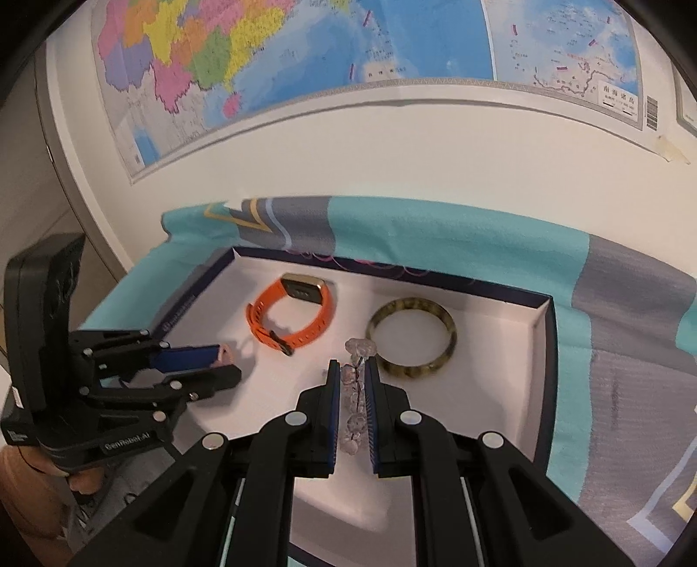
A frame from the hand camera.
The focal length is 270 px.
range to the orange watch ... 20.8cm
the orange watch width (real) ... 6.5cm
